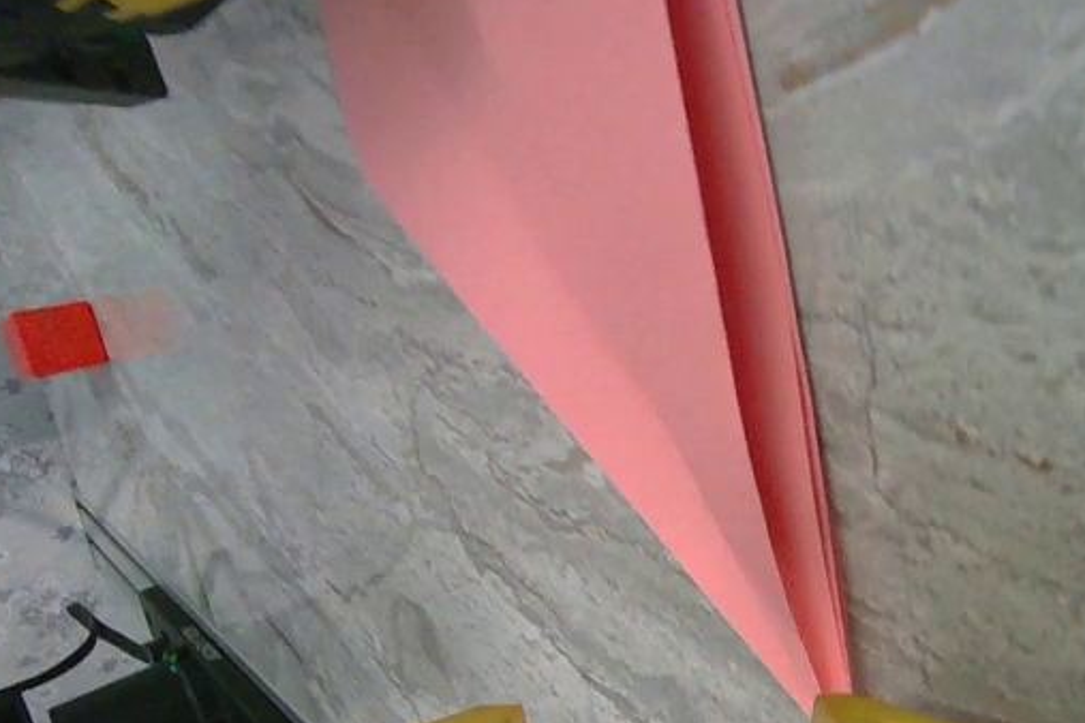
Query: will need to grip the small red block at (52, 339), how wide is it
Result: 40 mm
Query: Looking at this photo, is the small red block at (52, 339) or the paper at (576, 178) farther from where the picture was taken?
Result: The small red block
